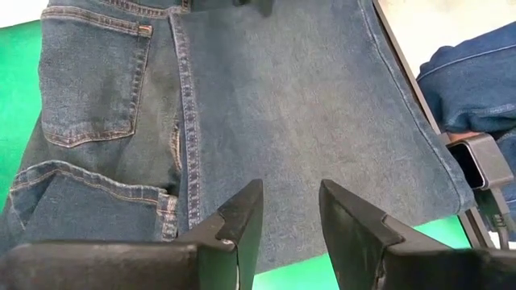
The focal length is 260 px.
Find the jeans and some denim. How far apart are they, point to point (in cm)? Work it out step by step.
Jeans: at (208, 95), depth ≈ 27.4 cm
Denim: at (466, 76), depth ≈ 44.4 cm
Gap in the image plane ≈ 41.4 cm
Depth gap = 44.4 - 27.4 = 17.0 cm
Total distance = sqrt(gap in the image plane^2 + depth gap^2) = sqrt(41.4^2 + 17.0^2) = 44.8 cm
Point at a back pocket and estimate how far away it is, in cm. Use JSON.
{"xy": [95, 44], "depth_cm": 29.1}
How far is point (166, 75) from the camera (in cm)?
29.8
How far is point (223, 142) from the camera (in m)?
0.259
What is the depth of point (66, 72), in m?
0.275
